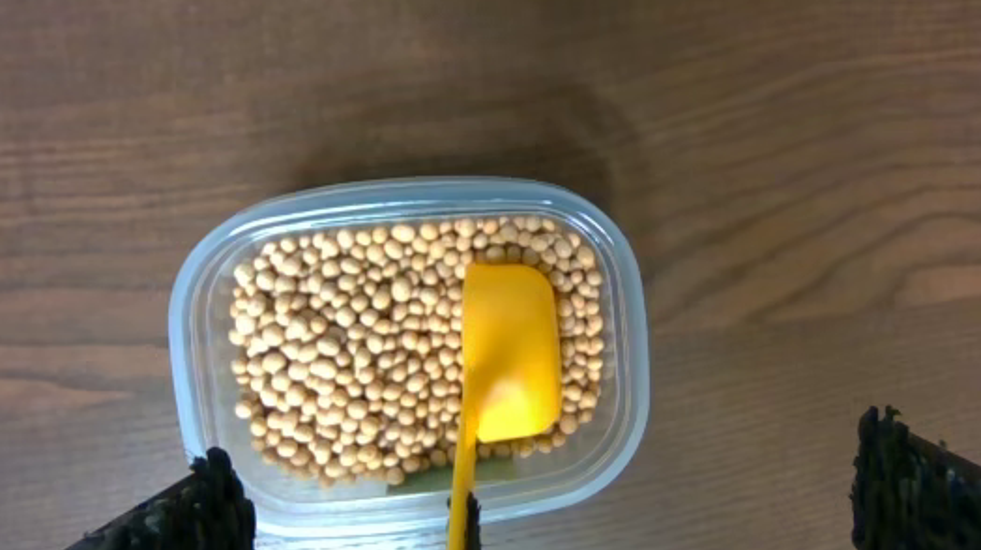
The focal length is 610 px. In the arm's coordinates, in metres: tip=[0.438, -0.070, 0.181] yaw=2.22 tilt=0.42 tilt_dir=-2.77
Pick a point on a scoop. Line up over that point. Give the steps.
Scoop: pixel (508, 317)
Where the gripper would land: (489, 369)
Gap right in the image ≈ 0.007 m
Gap up in the image ≈ 0.017 m
Image right, in the arm's axes = (cos(yaw), sin(yaw)) = (cos(2.22), sin(2.22)) = (-0.605, 0.797)
Image up, in the arm's axes = (-sin(yaw), cos(yaw)) = (-0.797, -0.605)
Move = gap right × image right + gap up × image up = 0.007 × (-0.605, 0.797) + 0.017 × (-0.797, -0.605) = (-0.018, -0.005) m
Goal = tip + move = (0.438, -0.070) + (-0.018, -0.005) = (0.420, -0.075) m
Distance to move = √((-0.018)² + (-0.005)²) = 0.019 m
Lined up before moving (within 0.02 m)? 0.019 < 0.02, so yes
